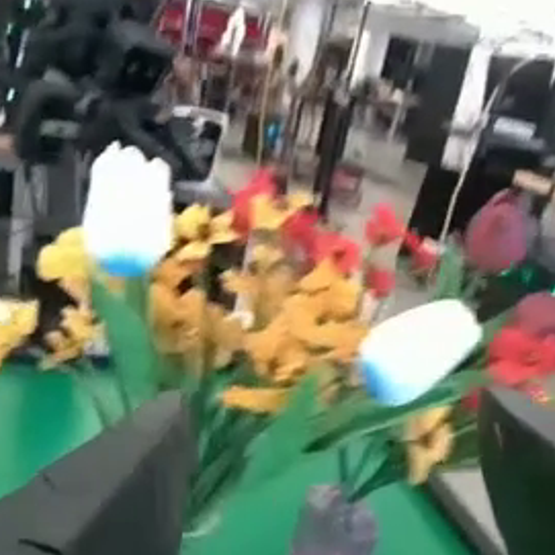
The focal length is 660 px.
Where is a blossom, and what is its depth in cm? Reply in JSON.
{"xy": [130, 195], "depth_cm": 25.0}
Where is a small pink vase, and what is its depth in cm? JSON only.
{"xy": [334, 541], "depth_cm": 50.6}
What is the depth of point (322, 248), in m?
0.334
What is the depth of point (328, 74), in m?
4.342
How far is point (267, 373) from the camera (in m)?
0.296
